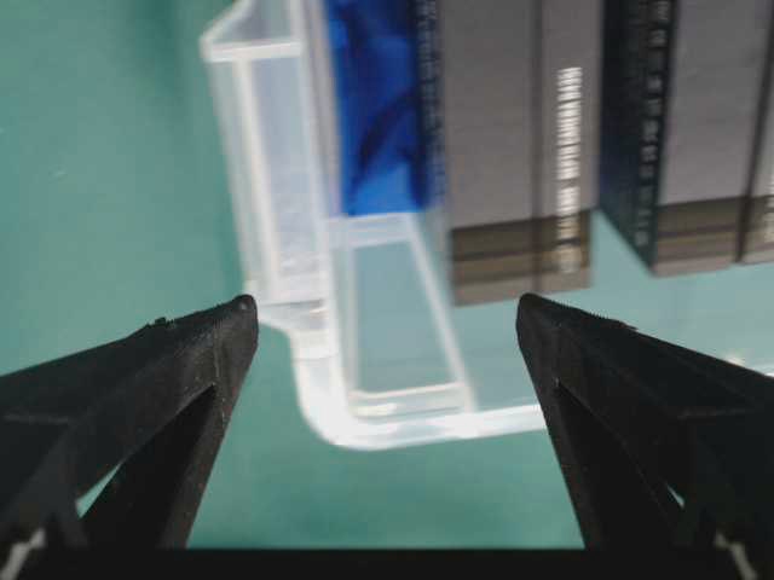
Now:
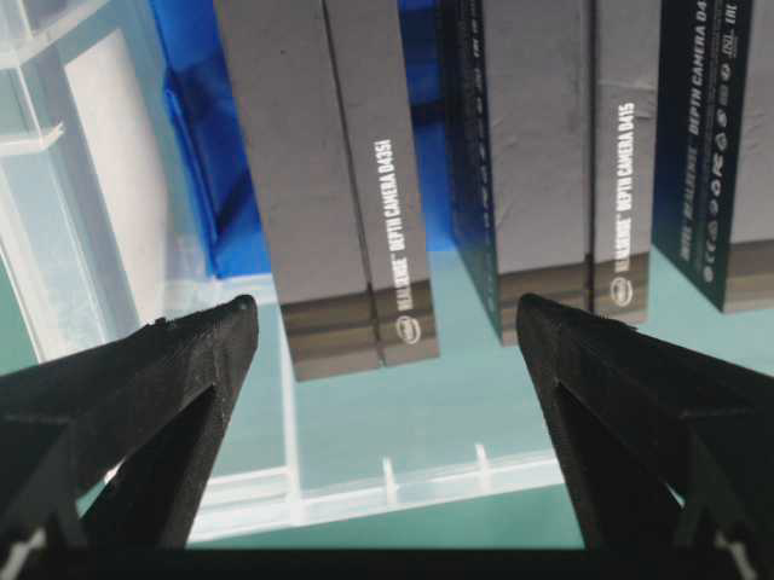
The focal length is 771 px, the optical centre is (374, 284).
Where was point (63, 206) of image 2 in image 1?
[304, 109]
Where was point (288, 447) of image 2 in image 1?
[453, 366]
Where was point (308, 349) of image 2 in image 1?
[471, 274]
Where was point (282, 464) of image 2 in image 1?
[450, 381]
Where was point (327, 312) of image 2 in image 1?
[493, 237]
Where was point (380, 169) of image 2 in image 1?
[560, 98]
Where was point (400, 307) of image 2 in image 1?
[560, 236]
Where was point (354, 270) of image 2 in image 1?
[522, 197]
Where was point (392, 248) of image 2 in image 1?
[561, 176]
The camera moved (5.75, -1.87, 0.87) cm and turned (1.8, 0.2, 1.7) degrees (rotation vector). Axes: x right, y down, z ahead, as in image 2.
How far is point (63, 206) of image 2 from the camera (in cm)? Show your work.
Match in image 1: (304, 109)
Lens distortion: small
Without the rotation = (304, 109) rotated by (-1.8, -0.2, -1.7) degrees = (297, 136)
Shift in x = 297 - 63 = 234 px
Pixels from centre = 297 - 374 = -77 px
Depth = (focal length * move right - pixels from centre * move ahead) / shift = (771 * 5.75 - (-77) * 0.87) / 234 = (4433.25 - (-66.99)) / 234 = 4500.24 / 234 = 19.2 cm
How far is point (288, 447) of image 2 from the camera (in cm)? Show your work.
Match in image 1: (453, 366)
Lens distortion: small
Without the rotation = (453, 366) rotated by (-1.8, -0.2, -1.7) degrees = (453, 388)
Shift in x = 453 - 288 = 165 px
Pixels from centre = 453 - 374 = 79 px
Depth = (focal length * move right - pixels from centre * move ahead) / shift = (771 * 5.75 - 79 * 0.87) / 165 = (4433.25 - 68.73) / 165 = 4364.52 / 165 = 26.5 cm
